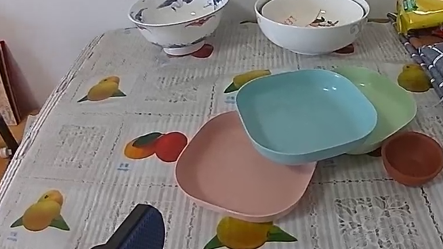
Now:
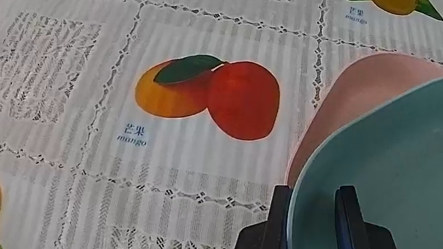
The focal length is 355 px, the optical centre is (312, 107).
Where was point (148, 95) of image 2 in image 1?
[130, 151]
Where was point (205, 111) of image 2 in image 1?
[154, 154]
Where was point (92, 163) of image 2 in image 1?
[106, 179]
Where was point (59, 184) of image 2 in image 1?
[91, 189]
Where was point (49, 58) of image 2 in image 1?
[83, 144]
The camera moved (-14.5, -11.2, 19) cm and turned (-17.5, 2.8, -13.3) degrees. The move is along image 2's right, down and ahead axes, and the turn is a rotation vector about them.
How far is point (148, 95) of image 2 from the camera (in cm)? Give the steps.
Match in image 1: (130, 151)
Lens distortion: too large to triangulate
Depth ≈ 18.4 cm
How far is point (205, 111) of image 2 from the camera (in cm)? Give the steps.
Match in image 1: (154, 154)
Lens distortion: too large to triangulate
Depth ≈ 18.7 cm
